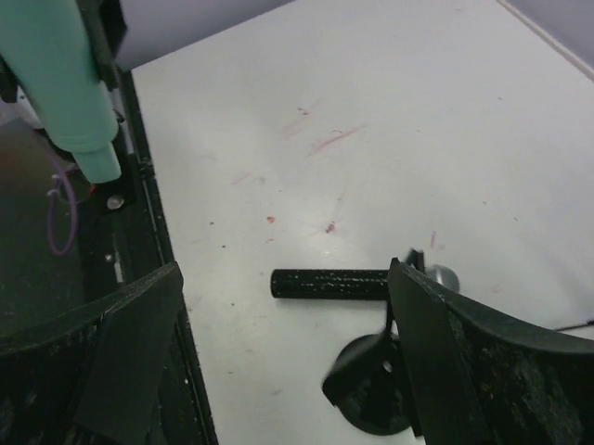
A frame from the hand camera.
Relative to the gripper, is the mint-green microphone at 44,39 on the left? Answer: yes
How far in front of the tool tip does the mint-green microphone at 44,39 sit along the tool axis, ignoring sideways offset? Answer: 0.06 metres
